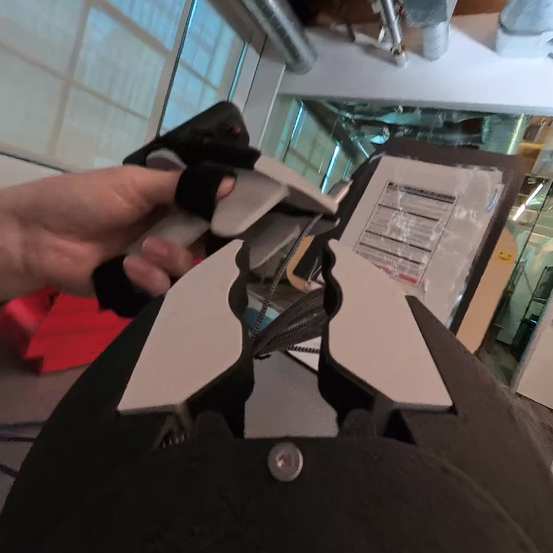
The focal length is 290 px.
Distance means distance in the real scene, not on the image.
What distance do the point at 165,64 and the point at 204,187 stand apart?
3406mm

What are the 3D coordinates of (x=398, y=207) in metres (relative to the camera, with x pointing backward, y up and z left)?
(-0.514, 0.128, -0.224)

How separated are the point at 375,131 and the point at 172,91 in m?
2.868

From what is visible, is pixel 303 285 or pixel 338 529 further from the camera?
pixel 303 285

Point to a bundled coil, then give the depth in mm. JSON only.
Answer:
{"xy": [295, 325], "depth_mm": 170}

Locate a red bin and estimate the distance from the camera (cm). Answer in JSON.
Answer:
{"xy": [70, 332], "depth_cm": 31.8}

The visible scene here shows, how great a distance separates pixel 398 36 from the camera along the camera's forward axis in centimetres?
227.5

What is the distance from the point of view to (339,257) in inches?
4.40

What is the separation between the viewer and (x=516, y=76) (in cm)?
213.5

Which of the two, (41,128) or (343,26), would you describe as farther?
(343,26)

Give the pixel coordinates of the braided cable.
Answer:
(273,291)

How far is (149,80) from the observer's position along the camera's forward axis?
8.796 feet

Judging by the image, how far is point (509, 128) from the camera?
3.122m

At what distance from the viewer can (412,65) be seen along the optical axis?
256.1 cm

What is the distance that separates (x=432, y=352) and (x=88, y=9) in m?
3.292

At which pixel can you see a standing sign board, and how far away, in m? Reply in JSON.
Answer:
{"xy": [412, 231], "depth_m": 0.490}

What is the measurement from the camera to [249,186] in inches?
6.79

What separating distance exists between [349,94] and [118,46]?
7.064ft

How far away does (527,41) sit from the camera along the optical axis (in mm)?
1958

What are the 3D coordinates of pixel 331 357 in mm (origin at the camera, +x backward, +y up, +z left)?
(-74, -20, -14)

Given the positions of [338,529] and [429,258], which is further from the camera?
[429,258]
